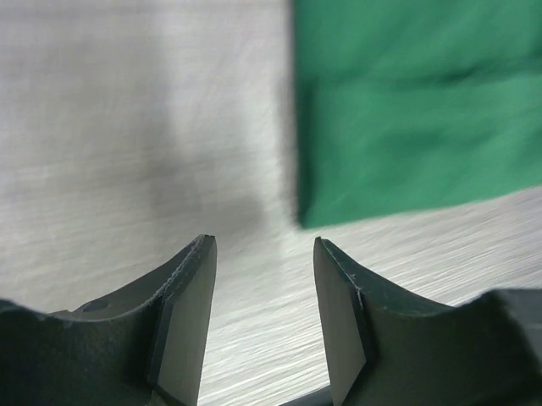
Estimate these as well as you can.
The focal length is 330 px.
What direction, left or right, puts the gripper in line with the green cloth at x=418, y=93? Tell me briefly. Right, as far as I can tell.
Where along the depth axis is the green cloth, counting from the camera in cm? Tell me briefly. That's 17.2 centimetres.
